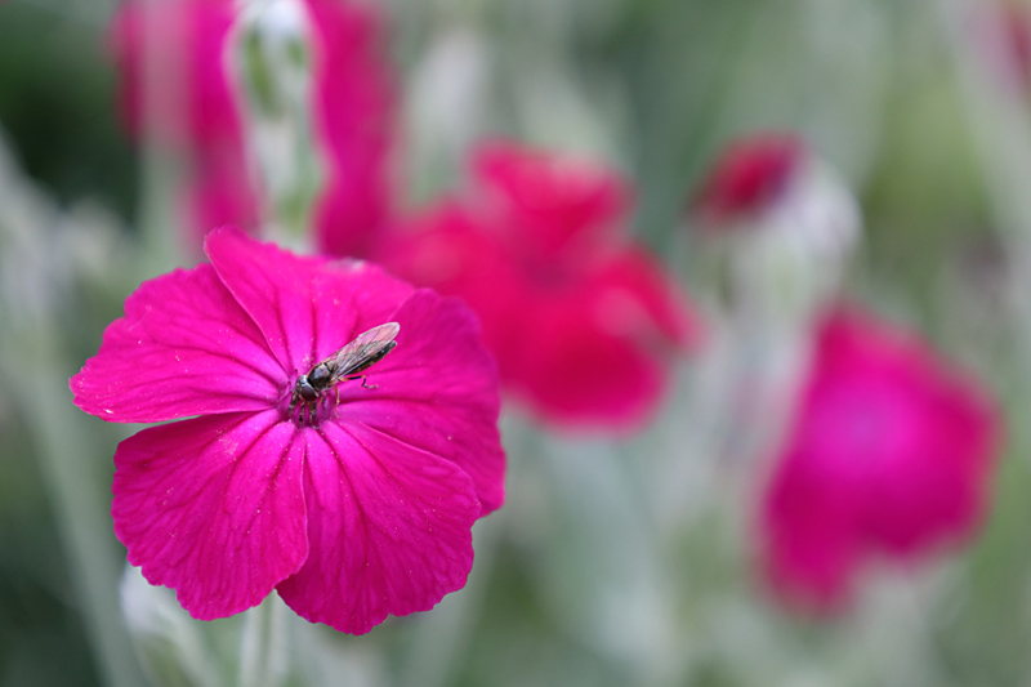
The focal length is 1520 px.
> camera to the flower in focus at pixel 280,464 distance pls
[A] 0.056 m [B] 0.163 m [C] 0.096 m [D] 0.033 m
[C]
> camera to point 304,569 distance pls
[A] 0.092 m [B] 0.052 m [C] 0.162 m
[A]
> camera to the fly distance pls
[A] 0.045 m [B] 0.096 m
[B]
